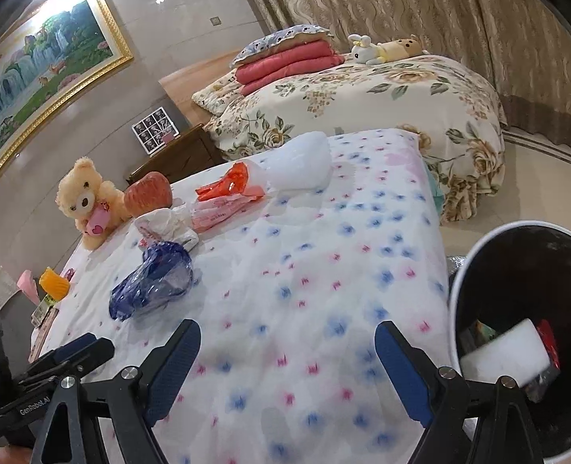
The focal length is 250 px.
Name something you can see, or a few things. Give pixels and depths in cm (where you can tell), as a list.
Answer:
- bin (479, 261): 15.0 cm
- blue wrapper (153, 279): 18.7 cm
- white foam block (507, 354)

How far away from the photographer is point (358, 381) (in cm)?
10.6

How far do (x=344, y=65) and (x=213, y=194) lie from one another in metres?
1.11

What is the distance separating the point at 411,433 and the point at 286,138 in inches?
42.67

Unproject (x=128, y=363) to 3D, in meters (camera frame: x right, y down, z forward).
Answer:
(-0.148, 0.119, 0.169)

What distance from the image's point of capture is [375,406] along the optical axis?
9.2cm

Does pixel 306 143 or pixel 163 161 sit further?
pixel 163 161

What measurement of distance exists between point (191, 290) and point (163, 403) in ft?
0.51

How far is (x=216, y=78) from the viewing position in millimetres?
1508

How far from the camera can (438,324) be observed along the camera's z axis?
111 millimetres

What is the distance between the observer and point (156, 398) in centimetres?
5.9

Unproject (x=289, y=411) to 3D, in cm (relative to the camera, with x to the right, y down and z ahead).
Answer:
(0.2, 9.5, 10.5)

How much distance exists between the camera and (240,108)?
117.6 cm

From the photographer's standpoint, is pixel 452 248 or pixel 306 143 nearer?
pixel 306 143

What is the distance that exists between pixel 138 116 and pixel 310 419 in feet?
6.05

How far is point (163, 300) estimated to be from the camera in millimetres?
201

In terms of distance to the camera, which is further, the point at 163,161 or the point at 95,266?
the point at 163,161

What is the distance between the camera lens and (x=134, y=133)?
4.115 ft
